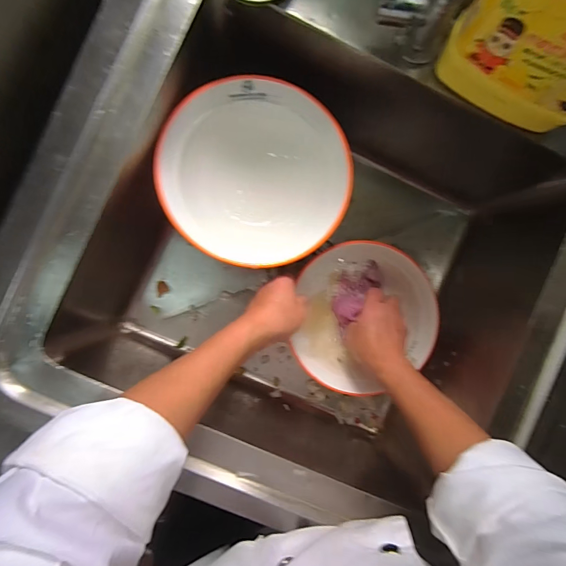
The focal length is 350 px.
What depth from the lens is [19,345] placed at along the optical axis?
336 millimetres

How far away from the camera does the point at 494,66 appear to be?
310 mm

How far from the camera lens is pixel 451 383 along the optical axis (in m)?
0.526

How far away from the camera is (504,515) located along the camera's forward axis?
264 millimetres

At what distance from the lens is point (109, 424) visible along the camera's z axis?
0.791 ft

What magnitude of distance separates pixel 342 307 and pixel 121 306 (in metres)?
0.323

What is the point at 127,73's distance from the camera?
1.103 feet

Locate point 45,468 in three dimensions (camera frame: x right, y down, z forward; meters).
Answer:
(-0.145, 0.114, 0.217)

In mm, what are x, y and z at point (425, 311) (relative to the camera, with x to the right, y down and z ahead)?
(200, 40, 498)

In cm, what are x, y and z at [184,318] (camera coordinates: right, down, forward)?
(-15.3, 5.5, 55.1)

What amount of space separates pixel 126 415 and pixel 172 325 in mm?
308

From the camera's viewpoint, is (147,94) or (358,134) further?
(358,134)

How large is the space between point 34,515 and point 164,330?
0.357 m

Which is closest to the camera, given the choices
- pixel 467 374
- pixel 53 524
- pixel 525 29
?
pixel 53 524

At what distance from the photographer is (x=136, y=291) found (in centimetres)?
52.6

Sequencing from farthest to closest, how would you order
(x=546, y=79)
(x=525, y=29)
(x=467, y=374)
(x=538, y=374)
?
1. (x=467, y=374)
2. (x=538, y=374)
3. (x=546, y=79)
4. (x=525, y=29)

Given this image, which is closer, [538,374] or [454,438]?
[454,438]

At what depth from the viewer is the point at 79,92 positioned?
32.9cm

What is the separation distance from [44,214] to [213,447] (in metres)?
0.275

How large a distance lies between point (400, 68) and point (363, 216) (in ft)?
0.762

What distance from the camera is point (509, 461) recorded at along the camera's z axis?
0.289 m

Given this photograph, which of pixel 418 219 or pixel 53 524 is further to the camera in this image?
pixel 418 219

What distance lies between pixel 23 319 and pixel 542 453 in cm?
53.8
